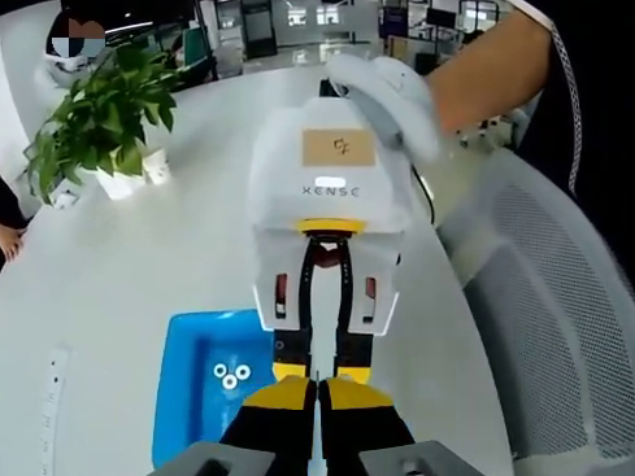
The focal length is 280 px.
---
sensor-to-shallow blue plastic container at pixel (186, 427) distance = 8.0 inches.
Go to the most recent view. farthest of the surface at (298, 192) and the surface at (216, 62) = The surface at (216, 62).
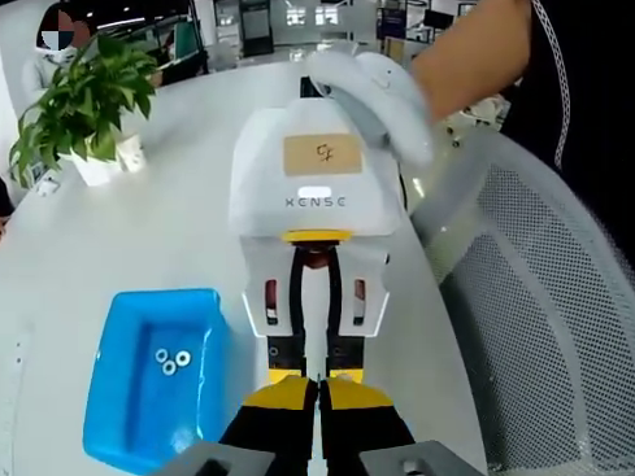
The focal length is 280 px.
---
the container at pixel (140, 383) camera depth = 7.9 inches.
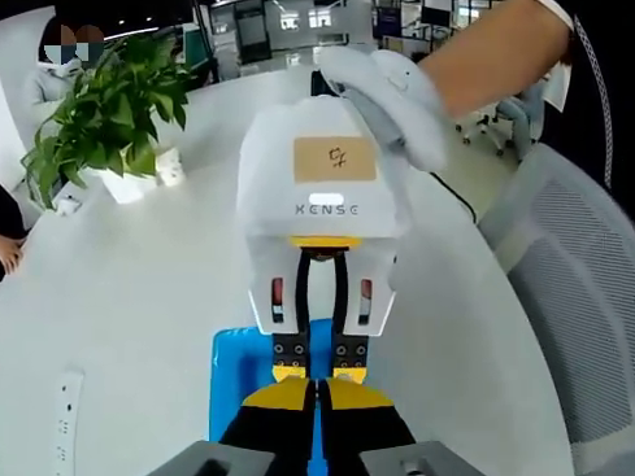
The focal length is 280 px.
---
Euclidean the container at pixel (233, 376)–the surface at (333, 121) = 9.1 inches.
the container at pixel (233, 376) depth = 8.7 inches.
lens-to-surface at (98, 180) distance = 24.9 inches.
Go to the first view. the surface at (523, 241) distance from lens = 10.3 inches.
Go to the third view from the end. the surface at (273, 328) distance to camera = 6.2 inches.
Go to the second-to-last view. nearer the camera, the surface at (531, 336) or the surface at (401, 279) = The surface at (531, 336).
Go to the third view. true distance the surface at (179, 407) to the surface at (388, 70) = 12.3 inches.
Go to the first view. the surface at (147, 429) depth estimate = 7.9 inches.
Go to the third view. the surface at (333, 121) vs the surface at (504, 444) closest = The surface at (333, 121).
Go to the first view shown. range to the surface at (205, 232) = 16.3 inches.
